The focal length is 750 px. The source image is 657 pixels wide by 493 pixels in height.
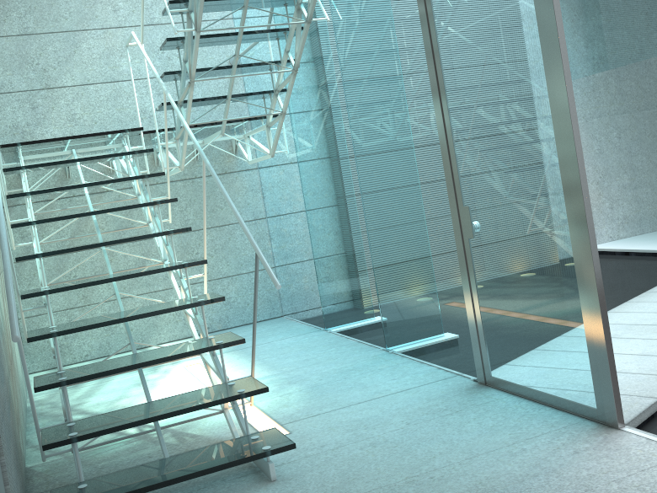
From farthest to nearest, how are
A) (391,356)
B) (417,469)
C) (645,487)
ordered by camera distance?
1. (391,356)
2. (417,469)
3. (645,487)

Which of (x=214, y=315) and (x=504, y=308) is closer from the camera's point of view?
(x=504, y=308)

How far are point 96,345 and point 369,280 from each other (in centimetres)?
234

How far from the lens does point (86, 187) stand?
158 inches

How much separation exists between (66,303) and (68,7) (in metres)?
2.19

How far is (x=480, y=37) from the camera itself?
2932 millimetres

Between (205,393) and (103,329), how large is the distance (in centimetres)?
285

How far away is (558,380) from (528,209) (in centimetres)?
66

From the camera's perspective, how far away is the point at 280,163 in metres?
5.44

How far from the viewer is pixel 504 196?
2988mm

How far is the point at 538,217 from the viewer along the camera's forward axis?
2820 millimetres

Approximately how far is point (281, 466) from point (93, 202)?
3.32 meters

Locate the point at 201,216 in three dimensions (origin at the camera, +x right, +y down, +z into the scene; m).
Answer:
(-0.99, -0.24, 5.79)

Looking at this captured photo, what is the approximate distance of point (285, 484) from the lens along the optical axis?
261 centimetres

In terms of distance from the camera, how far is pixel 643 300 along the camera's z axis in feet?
14.9

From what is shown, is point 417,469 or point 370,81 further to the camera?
point 370,81

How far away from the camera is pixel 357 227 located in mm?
4370

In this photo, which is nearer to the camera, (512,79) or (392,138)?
(512,79)

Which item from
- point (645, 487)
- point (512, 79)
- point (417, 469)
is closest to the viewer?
point (645, 487)

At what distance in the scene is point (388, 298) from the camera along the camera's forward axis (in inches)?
164

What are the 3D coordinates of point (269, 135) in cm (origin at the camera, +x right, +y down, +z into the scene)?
(-40, -75, 502)

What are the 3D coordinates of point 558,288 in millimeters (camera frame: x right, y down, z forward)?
(848, 154, 2798)

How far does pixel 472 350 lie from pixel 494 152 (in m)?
0.95
